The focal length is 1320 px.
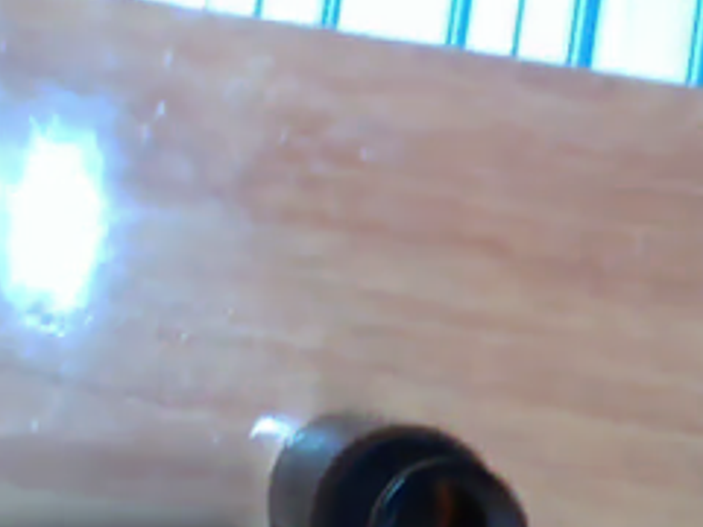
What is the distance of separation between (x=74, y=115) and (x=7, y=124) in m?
0.02

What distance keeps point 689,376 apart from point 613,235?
0.164 feet

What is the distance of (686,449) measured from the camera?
0.43 m

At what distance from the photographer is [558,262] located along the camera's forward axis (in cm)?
42.7

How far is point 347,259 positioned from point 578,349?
0.08 meters

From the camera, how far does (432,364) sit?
0.41 meters

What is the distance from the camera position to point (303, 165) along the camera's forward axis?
0.41 metres

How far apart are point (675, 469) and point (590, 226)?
0.263 feet

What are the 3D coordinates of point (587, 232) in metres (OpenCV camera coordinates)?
(0.073, -0.009, 0.432)

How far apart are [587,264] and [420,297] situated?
0.181ft

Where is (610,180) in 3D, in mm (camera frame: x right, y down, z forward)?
(81, -26, 436)

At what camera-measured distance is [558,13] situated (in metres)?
0.45

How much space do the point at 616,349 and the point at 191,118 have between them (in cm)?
15.1

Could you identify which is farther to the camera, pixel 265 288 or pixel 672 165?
pixel 672 165

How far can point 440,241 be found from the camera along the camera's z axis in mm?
419

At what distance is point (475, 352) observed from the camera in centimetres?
41.6

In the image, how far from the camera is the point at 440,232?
16.49 inches

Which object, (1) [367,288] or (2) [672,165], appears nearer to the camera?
(1) [367,288]

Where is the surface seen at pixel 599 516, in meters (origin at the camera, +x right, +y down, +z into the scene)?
(0.076, 0.078, 0.420)

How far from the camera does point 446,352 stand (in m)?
0.41

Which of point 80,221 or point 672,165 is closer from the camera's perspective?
point 80,221
